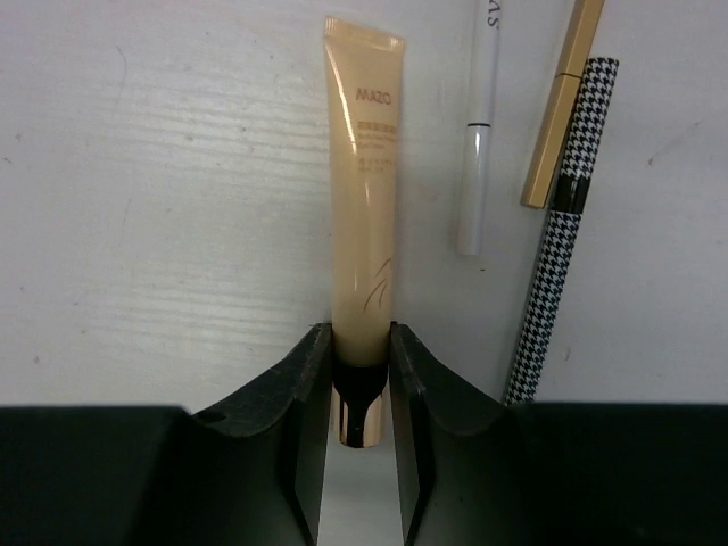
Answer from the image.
**Question:** How far is the spot at pixel (650, 31) from where the picture was taken in millimetres? Answer in a sentence.
**Answer:** It's about 132 mm away.

**Question:** Estimate how far from the lens the spot at pixel (77, 127) is. (Unit: millimetres) Answer in a sentence.
**Answer:** It's about 138 mm away.

**Question:** Ranking the spot at pixel (660, 96) and the spot at pixel (375, 484) by distance from the camera, which comes out farther? Answer in a sentence.
**Answer:** The spot at pixel (375, 484) lies farther out.

**Question:** Give me the depth of the spot at pixel (212, 383). (Unit: millimetres) Answer in a sentence.
**Answer:** The camera is 153 mm from the spot at pixel (212, 383).

**Question:** distance from camera to the spot at pixel (531, 328) in millimetres? Answer in a sentence.
**Answer:** The camera is 144 mm from the spot at pixel (531, 328).

**Question:** What is the depth value of the spot at pixel (264, 49) in millimetres? Answer in a sentence.
**Answer:** The depth is 134 mm.

**Question:** need distance the spot at pixel (77, 127) to the spot at pixel (264, 49)
(Unit: millimetres) Tell me briefly.
**Answer:** 63 mm

